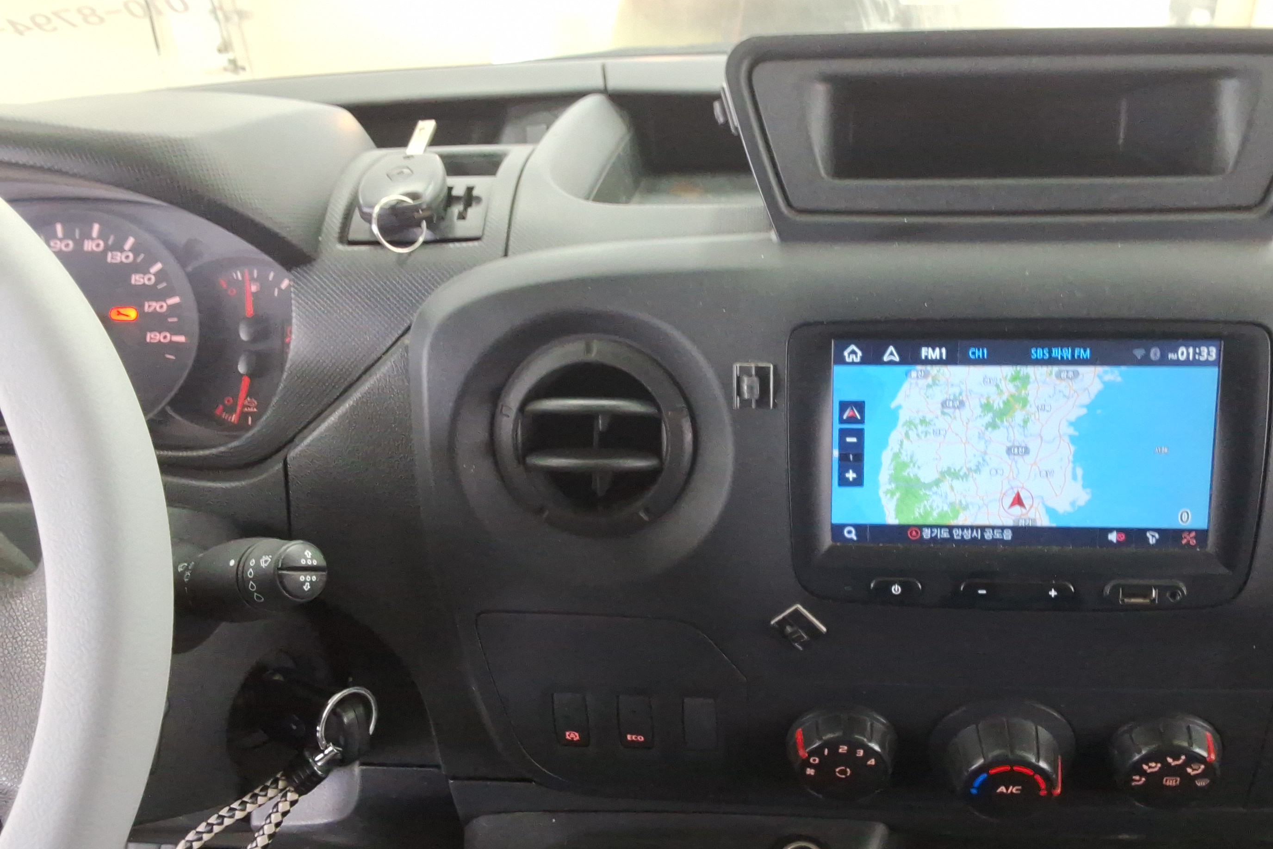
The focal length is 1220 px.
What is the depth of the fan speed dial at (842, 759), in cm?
53.0
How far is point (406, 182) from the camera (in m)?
0.573
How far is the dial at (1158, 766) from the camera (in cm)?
52.2
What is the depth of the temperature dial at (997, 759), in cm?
52.5
